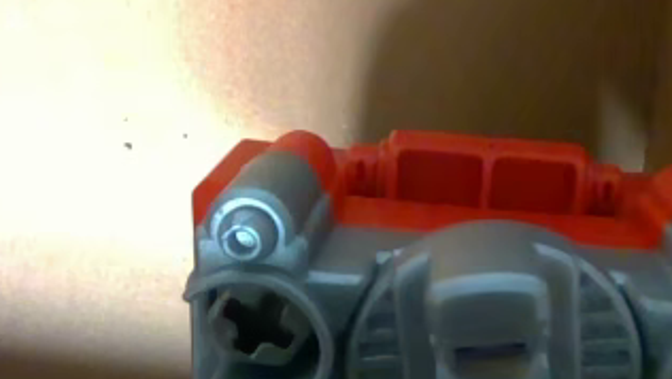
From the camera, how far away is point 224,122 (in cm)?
16.2

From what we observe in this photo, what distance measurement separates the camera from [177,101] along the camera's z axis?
0.163m

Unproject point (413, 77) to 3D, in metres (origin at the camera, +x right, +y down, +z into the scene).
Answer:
(0.018, -0.025, 0.155)

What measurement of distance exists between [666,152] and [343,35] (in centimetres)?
7.5

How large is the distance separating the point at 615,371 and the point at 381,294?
0.92 inches

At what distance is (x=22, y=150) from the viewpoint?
0.169m

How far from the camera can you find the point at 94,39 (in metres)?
0.164

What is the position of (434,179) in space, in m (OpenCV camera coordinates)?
(0.014, -0.001, 0.098)

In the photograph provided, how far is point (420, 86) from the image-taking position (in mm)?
155

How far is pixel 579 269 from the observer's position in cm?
6.1

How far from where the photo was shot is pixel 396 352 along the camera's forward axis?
65 millimetres

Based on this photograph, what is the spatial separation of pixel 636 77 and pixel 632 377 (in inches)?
4.11

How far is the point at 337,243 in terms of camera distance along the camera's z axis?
2.84 inches

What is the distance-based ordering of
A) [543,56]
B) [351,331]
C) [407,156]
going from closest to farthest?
[351,331] → [407,156] → [543,56]

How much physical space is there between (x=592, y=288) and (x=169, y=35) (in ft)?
0.409

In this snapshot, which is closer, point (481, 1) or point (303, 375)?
point (303, 375)

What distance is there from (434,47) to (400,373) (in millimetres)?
102

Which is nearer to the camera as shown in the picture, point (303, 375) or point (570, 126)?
point (303, 375)

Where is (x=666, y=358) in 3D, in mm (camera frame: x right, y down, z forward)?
(31, 16, 60)

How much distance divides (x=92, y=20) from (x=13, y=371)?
84 mm

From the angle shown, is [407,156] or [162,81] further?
[162,81]

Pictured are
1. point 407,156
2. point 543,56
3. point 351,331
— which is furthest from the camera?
point 543,56

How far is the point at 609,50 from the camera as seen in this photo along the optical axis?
0.148 m
